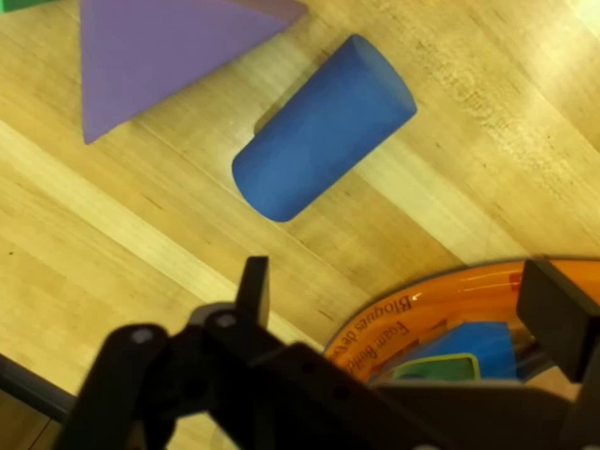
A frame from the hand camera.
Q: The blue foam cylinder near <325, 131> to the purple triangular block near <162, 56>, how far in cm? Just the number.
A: 6.6
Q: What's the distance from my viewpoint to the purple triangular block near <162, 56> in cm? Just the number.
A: 17.1
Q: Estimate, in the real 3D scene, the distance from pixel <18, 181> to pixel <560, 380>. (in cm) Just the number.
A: 28.7
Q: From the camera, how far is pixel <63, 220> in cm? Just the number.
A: 27.4
